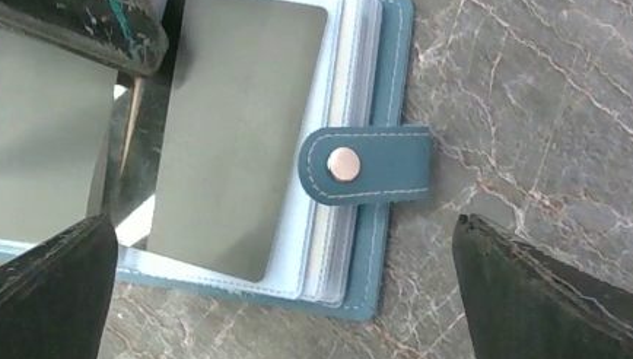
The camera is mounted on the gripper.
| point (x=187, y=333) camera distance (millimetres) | 206 |
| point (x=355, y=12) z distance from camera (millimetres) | 190 |
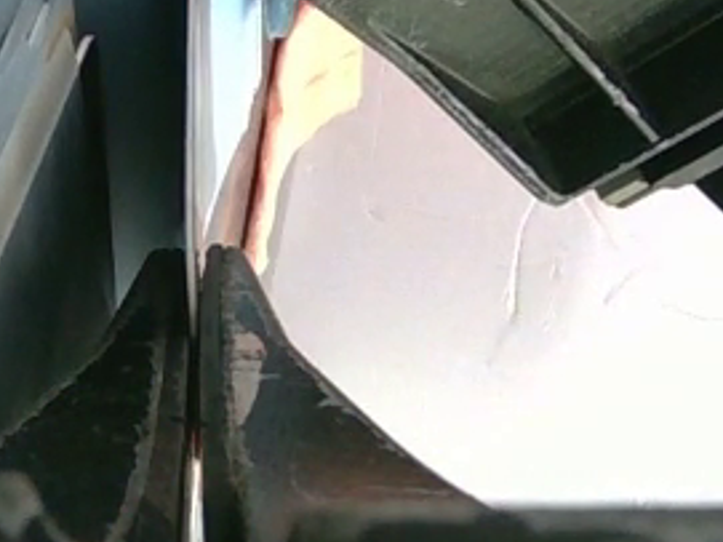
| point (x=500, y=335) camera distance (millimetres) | 687 |
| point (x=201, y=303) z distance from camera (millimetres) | 125 |
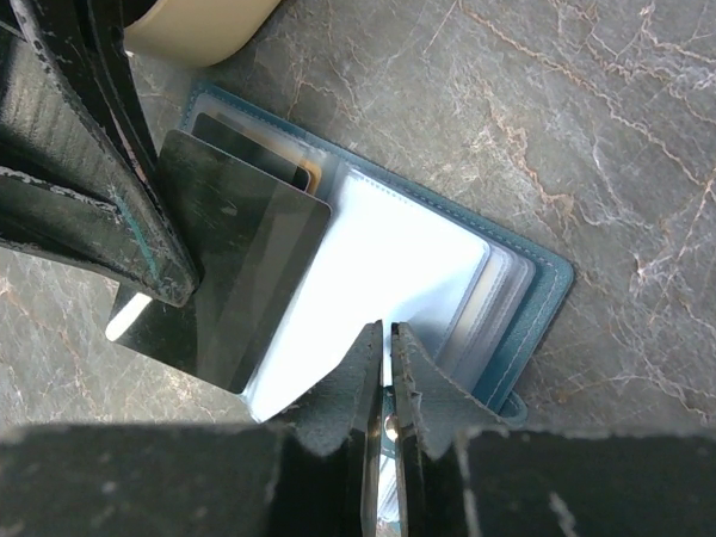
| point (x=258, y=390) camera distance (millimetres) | 186 |
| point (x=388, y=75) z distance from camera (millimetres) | 168 |
